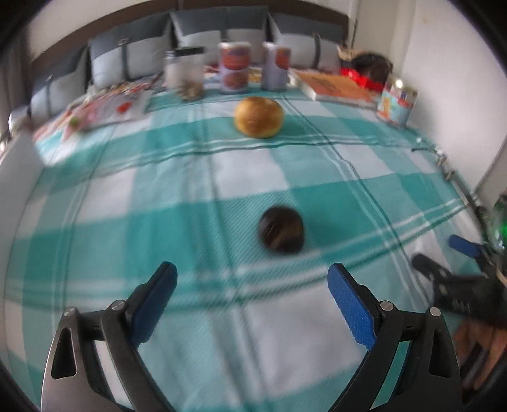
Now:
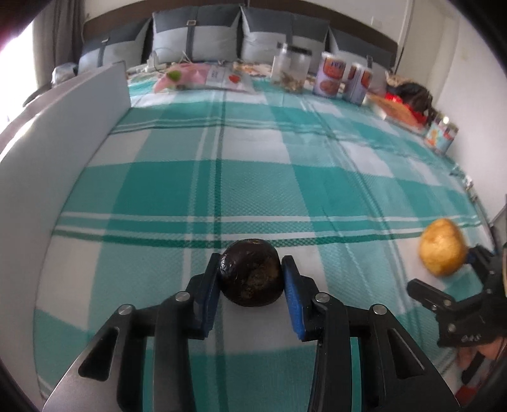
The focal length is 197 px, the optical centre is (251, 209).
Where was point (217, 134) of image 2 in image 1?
[83, 192]
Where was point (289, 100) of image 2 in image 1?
[177, 115]
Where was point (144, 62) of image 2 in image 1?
[86, 91]
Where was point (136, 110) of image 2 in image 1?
[48, 169]
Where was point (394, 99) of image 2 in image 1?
[350, 73]
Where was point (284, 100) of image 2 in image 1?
[171, 116]
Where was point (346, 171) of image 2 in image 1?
[194, 206]
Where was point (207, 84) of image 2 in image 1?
[100, 123]
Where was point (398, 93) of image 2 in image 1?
[354, 67]
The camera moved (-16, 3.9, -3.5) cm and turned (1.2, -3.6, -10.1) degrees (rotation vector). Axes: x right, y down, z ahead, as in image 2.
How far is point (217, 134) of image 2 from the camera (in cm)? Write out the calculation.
In image 1: (83, 192)
Lens distortion: too large to triangulate
Estimated depth ≈ 23.5 cm
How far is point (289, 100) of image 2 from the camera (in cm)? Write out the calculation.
In image 1: (177, 115)
Lens distortion: too large to triangulate
Estimated depth ≈ 34.9 cm
